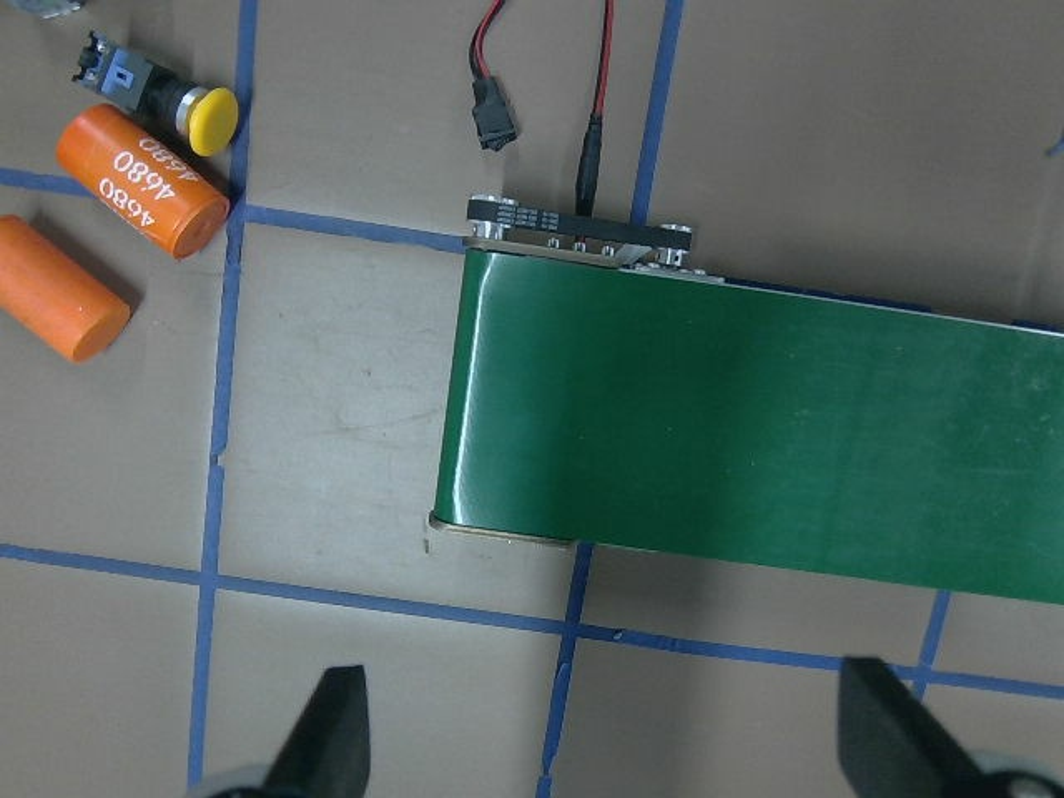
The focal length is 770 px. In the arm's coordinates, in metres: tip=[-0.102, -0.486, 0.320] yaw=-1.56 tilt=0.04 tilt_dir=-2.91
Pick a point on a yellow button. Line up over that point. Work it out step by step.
Yellow button: pixel (211, 117)
Spot straight below the gripper: (558, 435)
Gap right in the image ≈ -0.185 m
Gap up in the image ≈ 0.174 m
Image right, in the arm's axes = (cos(yaw), sin(yaw)) = (cos(-1.56), sin(-1.56)) = (0.011, -1.000)
Image up, in the arm's axes = (-sin(yaw), cos(yaw)) = (1.000, 0.011)
Move = gap right × image right + gap up × image up = -0.185 × (0.011, -1.000) + 0.174 × (1.000, 0.011) = (0.172, 0.187) m
Goal = tip + move = (-0.102, -0.486) + (0.172, 0.187) = (0.070, -0.299) m
Length of the move = √(0.172² + 0.187²) = 0.254 m
Already lined up (within 0.02 m)? 0.254 ≥ 0.02, so no
